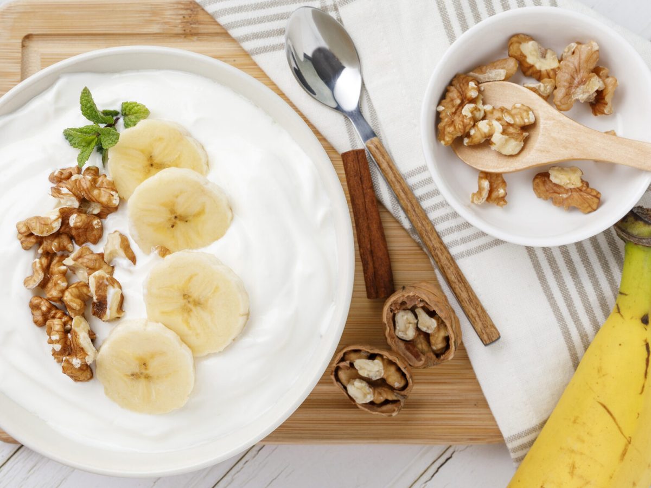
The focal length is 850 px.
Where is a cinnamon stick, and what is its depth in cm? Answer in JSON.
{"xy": [368, 225], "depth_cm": 36.6}
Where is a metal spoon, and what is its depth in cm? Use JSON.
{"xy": [342, 93], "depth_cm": 36.8}
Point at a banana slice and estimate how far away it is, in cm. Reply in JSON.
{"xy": [177, 211], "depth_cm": 32.9}
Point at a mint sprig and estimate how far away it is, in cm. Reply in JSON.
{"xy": [97, 130], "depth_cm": 32.9}
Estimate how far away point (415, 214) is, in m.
0.365
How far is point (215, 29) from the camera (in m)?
0.370
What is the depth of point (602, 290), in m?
0.371
